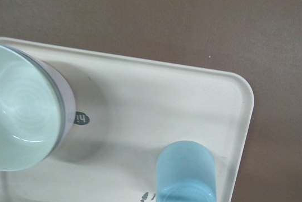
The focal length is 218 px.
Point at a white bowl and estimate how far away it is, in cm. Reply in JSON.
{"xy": [23, 123], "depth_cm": 24.1}
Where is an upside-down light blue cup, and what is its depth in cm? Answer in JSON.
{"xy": [185, 184], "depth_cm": 19.0}
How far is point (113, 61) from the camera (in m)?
0.24
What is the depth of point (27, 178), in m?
0.28
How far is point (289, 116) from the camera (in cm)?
26.0
